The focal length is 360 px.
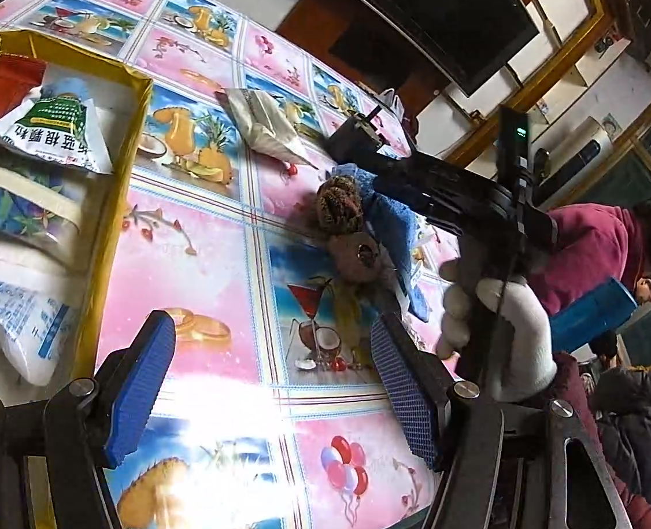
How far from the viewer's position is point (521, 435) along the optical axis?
73 mm

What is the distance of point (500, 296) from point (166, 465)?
0.231 metres

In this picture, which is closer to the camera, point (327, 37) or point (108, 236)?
point (108, 236)

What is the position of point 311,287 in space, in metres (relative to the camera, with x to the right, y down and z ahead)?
(-0.011, 0.018, 0.287)

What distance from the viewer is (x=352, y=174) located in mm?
388

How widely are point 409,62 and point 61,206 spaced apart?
203.4 cm

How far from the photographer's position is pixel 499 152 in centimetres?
23.8

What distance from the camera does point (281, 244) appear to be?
290 millimetres

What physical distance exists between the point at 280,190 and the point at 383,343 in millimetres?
245

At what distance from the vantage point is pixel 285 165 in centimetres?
35.9

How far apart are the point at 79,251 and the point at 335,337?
19.1cm

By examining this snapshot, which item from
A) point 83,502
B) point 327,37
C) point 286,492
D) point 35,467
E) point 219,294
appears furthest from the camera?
point 327,37

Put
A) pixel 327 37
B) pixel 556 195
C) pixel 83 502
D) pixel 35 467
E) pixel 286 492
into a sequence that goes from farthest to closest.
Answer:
pixel 556 195
pixel 327 37
pixel 286 492
pixel 35 467
pixel 83 502

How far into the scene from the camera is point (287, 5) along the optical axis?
1338 mm

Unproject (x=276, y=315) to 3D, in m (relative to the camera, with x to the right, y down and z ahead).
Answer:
(-0.033, 0.036, 0.245)

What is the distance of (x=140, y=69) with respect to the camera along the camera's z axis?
0.925ft

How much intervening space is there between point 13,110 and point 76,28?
0.212m

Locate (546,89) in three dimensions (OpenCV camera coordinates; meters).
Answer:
(1.627, -1.158, 1.952)

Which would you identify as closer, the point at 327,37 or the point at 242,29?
the point at 242,29

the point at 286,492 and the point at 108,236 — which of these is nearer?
the point at 108,236

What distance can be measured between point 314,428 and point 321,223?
0.591 ft

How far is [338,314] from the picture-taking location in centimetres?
29.1

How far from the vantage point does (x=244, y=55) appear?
45.8 centimetres
